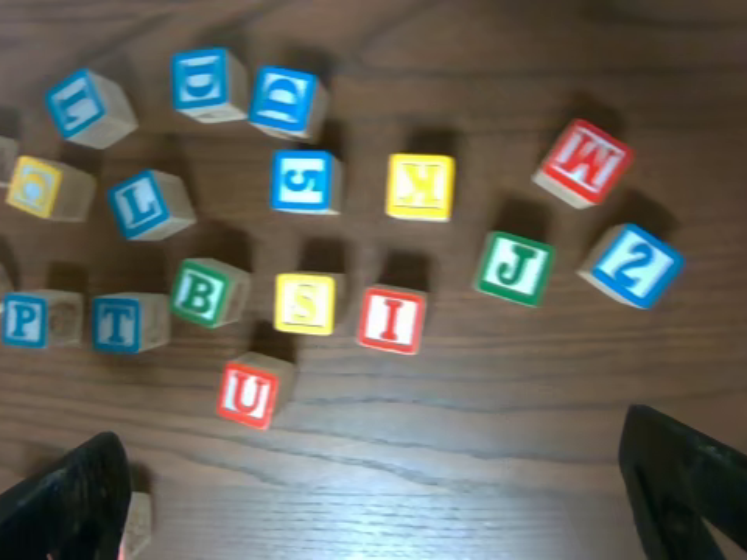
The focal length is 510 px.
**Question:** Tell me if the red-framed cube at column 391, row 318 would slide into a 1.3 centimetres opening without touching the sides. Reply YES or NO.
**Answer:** NO.

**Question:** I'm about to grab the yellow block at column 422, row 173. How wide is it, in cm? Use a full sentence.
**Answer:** The physical width of the yellow block at column 422, row 173 comes out to 3.2 centimetres.

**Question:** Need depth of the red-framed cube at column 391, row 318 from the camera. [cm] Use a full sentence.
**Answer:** The red-framed cube at column 391, row 318 is at a depth of 25.3 centimetres.

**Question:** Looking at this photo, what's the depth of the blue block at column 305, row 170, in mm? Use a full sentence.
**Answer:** The range from the camera to the blue block at column 305, row 170 is 257 millimetres.

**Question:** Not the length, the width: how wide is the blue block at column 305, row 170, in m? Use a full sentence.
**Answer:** The width across the blue block at column 305, row 170 works out to 0.034 metres.

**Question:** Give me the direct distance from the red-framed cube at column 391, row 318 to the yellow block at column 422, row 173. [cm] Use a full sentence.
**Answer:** The distance of the red-framed cube at column 391, row 318 from the yellow block at column 422, row 173 is about 7.3 centimetres.

